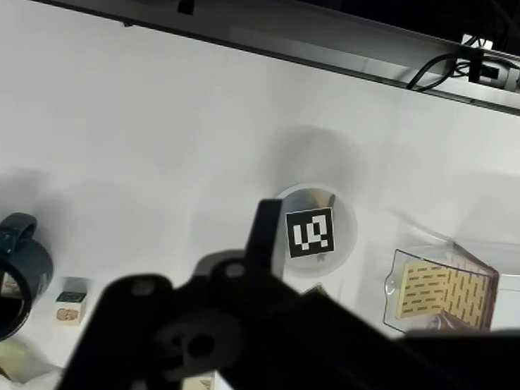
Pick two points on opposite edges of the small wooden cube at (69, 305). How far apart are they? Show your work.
Real span ≈ 4.0 cm
Opposite edges: (67, 325), (71, 291)
Apparent span = √((71 - 67)² + (325 - 291)²) = 34 px
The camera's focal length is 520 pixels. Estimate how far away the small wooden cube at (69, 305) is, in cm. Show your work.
Distance = focal length · real span / apparent span = 520 · 4.0 / 34 = 61.2 cm
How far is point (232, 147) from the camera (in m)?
0.66
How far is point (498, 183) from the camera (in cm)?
75.0
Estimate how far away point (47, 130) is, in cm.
61.8
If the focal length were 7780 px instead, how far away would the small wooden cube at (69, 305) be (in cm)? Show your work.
Distance = focal length · real span / apparent span = 7780 · 4.0 / 34 = 915.3 cm
